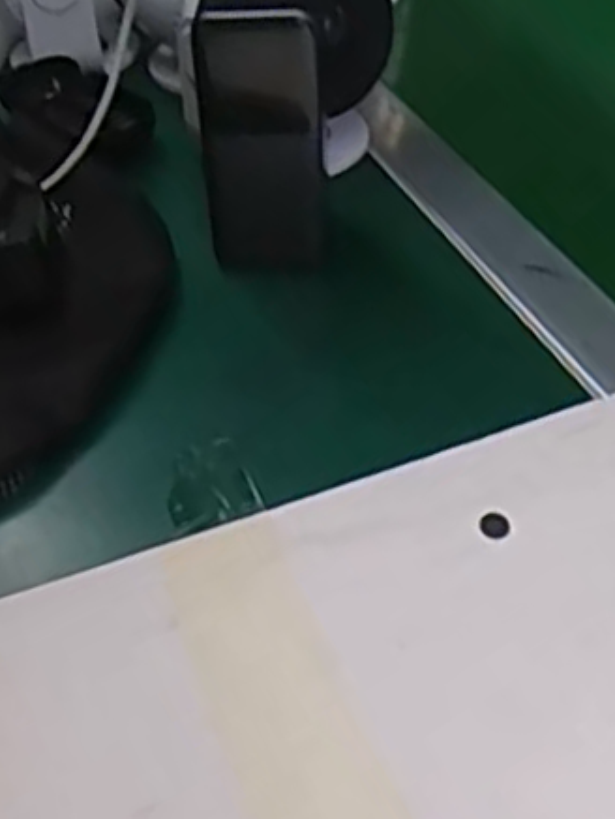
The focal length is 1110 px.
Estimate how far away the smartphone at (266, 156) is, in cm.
49.9
